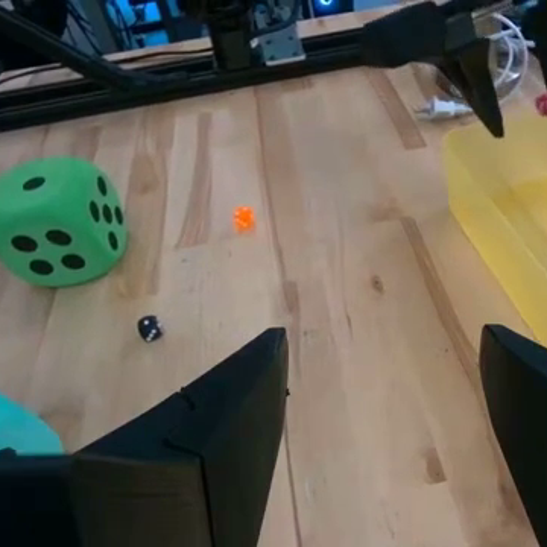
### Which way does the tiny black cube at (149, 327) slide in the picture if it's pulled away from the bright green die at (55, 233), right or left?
Right

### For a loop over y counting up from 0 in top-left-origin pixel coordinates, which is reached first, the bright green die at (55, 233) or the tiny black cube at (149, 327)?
The bright green die

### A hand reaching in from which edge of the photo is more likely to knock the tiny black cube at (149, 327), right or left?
Left

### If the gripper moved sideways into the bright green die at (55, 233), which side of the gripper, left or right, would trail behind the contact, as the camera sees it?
Right

